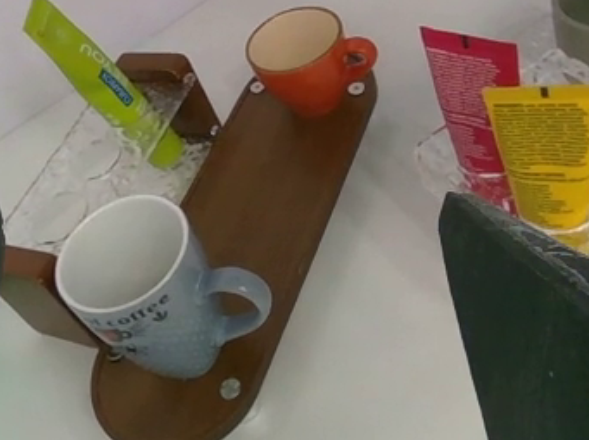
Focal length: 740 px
Prompt: Could you tell me the width of the orange cup at pixel 310,62?
Response: I'd put it at 7.3 cm.

Prompt: Say the depth of the brown wooden tray at pixel 259,201.
Response: Maybe 47.2 cm.

Prompt: Distance of the yellow toothpaste tube at pixel 111,95 from the lens?
Response: I'd estimate 49.0 cm.

